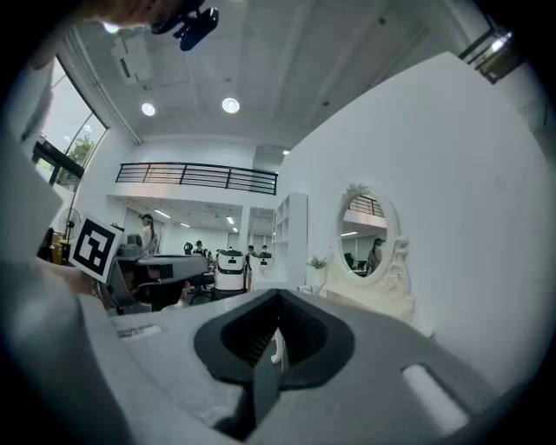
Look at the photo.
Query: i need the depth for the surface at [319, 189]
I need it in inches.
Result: It's roughly 58.7 inches from the lens.
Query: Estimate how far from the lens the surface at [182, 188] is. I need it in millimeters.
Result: That's 3288 millimeters.
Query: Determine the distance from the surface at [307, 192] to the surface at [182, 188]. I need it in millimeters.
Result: Somewhere around 3612 millimeters.
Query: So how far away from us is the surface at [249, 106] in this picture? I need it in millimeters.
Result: I'd estimate 3468 millimeters.
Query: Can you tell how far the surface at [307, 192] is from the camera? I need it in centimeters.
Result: Close to 183.8 centimeters.
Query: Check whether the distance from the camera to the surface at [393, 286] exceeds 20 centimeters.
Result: Yes
